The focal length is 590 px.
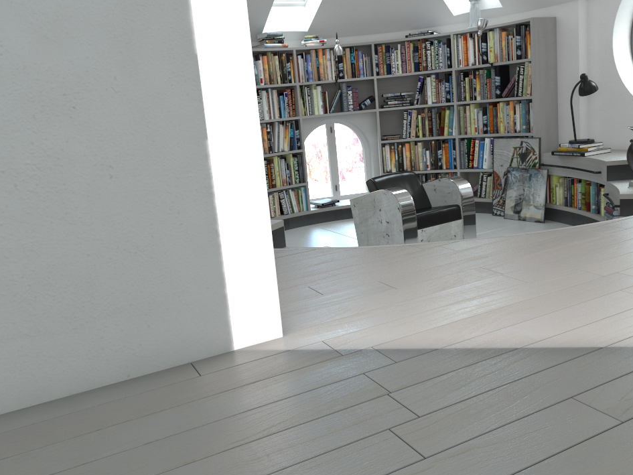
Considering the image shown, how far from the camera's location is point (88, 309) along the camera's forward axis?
1.59 metres

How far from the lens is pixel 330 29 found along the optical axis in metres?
6.93

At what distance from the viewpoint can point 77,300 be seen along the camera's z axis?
1.58 meters

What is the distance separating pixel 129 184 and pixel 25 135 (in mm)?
274

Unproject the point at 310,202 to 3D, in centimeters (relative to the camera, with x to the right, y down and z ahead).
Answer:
(-7, -43, 728)

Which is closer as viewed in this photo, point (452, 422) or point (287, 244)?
point (452, 422)

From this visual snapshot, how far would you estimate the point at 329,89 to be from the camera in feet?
23.5

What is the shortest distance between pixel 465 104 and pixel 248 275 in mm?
5767

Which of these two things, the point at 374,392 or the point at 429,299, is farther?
the point at 429,299

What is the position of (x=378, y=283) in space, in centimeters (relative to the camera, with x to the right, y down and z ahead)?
(24, 18, 231)

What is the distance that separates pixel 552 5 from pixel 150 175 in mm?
5689

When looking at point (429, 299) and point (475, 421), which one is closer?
point (475, 421)

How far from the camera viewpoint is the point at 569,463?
44.2 inches

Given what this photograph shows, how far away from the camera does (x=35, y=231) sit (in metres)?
1.50

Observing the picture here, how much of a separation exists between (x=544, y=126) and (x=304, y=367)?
5.31 meters

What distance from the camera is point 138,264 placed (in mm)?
1633

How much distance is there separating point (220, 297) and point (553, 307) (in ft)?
3.44

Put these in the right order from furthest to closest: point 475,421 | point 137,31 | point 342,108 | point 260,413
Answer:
point 342,108
point 137,31
point 260,413
point 475,421

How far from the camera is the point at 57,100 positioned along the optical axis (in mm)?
1477

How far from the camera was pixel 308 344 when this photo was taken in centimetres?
179

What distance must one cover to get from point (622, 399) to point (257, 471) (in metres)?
0.81

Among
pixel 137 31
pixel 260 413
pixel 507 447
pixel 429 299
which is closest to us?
pixel 507 447

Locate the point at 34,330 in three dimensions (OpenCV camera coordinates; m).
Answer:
(-0.72, 0.24, 1.54)
